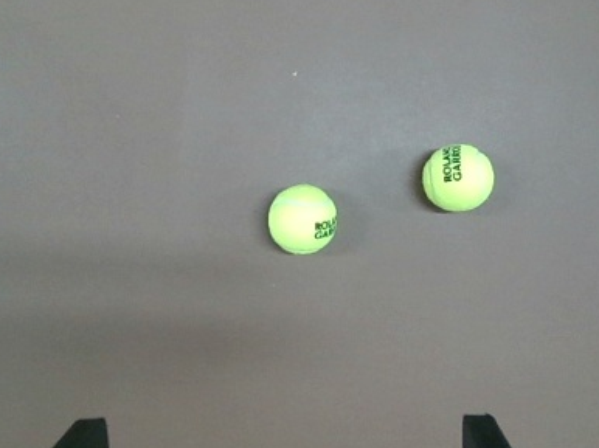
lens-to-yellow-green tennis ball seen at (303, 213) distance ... 565 millimeters.
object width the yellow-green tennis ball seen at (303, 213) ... 64 millimeters.
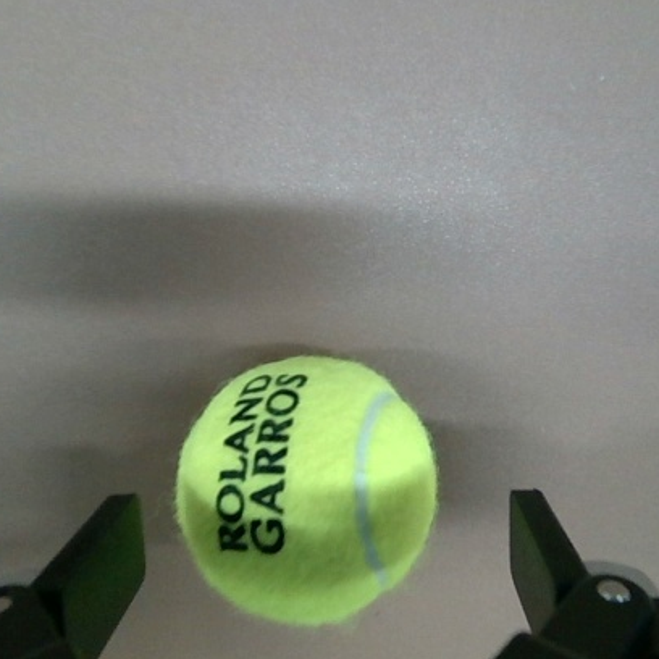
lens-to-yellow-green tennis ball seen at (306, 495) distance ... 137 millimeters.
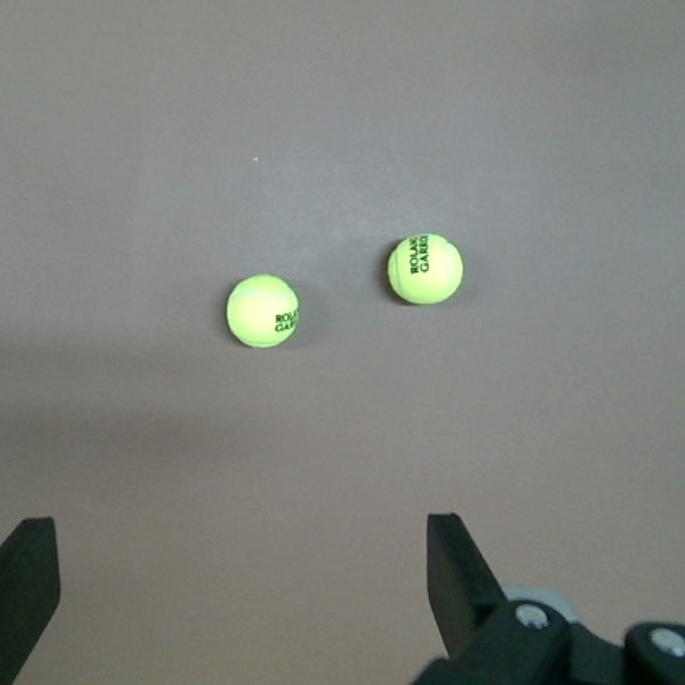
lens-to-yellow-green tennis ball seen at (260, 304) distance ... 566 millimeters.
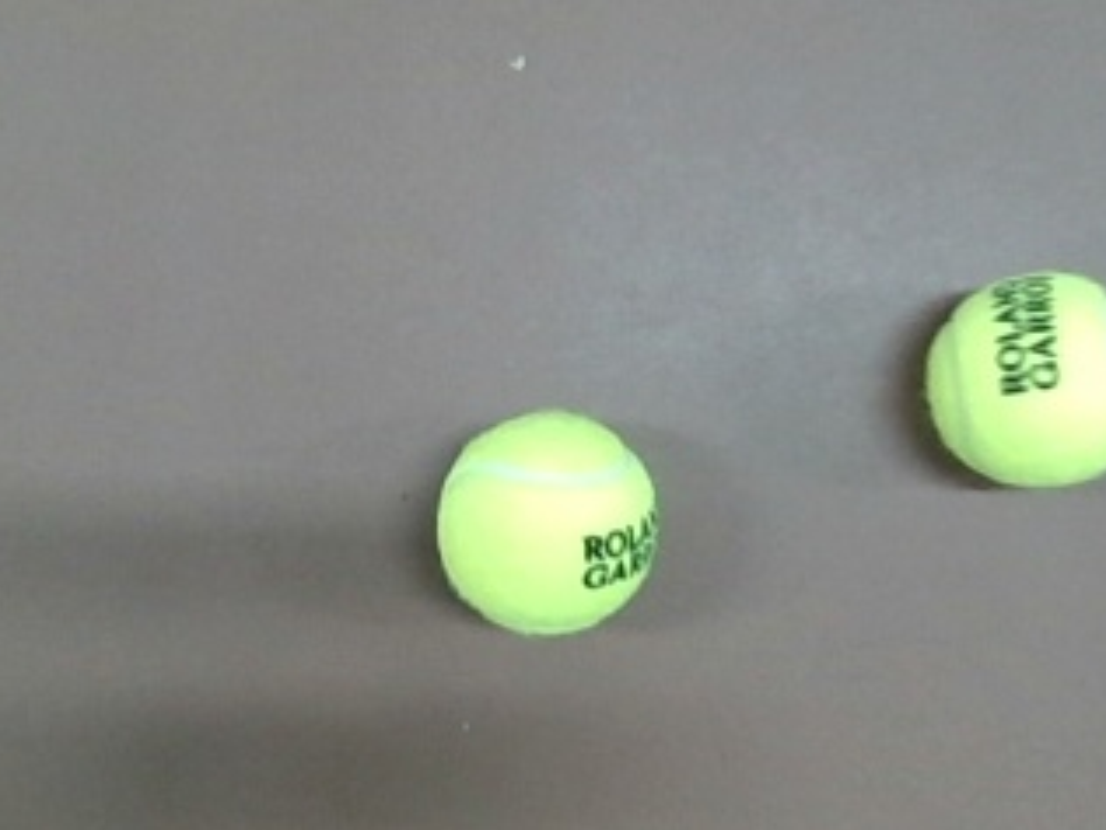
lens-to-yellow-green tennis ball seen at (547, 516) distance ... 388 millimeters.
